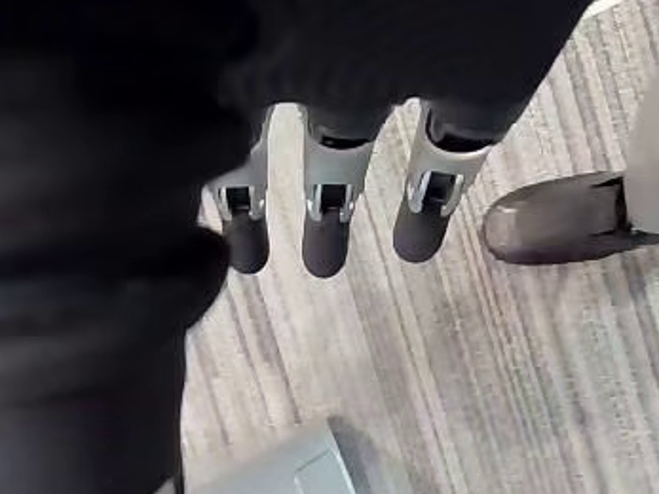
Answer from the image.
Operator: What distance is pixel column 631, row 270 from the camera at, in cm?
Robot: 47.9 cm.
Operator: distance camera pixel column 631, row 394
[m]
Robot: 0.475 m.
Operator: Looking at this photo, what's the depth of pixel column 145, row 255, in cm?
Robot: 5.3 cm.
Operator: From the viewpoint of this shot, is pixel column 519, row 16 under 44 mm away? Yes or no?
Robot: No.
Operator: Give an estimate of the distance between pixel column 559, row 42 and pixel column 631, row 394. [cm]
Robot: 47.7 cm.
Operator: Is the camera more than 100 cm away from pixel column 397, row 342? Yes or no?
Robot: No.
